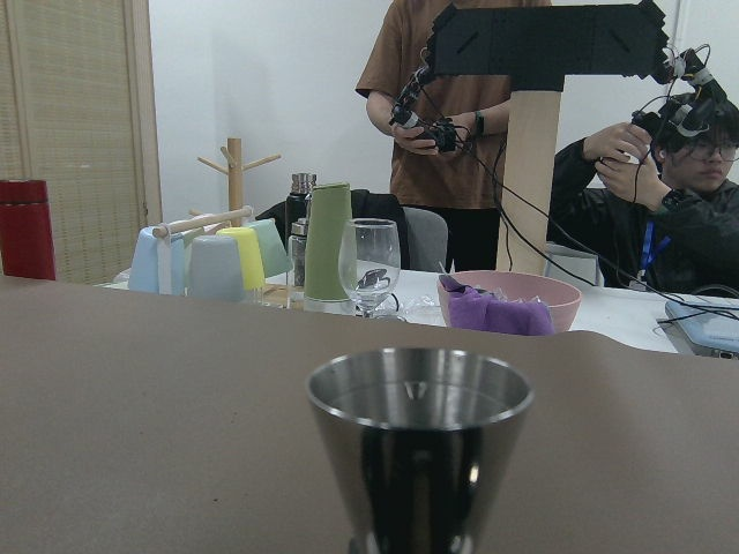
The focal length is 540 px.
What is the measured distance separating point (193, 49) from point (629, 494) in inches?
108.03

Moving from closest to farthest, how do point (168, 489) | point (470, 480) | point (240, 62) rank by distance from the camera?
point (470, 480) < point (168, 489) < point (240, 62)

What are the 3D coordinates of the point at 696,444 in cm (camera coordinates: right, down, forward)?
(21.1, 10.7, 34.6)

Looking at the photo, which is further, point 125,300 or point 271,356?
point 125,300

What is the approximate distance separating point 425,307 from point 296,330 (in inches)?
16.54

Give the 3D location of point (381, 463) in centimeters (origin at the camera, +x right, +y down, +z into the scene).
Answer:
(0.3, 4.5, 13.0)

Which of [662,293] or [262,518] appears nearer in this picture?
[262,518]

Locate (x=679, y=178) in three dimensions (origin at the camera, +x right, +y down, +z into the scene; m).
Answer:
(0.724, -0.239, 1.255)

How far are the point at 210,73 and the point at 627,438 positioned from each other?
2.636 m

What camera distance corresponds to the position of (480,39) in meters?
1.043

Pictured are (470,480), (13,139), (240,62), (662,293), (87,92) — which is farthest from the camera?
(240,62)

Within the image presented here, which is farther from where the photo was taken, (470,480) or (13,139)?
(13,139)

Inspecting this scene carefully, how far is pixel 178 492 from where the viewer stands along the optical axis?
28.4 cm

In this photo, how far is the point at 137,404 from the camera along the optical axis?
0.376 meters

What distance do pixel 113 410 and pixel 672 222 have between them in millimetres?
1135

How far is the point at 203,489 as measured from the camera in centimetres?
28.7

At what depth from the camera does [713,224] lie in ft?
3.658

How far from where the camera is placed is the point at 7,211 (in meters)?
0.713

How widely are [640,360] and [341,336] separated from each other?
275mm

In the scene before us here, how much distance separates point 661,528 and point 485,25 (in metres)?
0.983

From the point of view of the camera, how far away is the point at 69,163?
1.615 m

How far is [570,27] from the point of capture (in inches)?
39.01

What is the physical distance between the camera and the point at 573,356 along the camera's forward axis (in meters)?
0.484
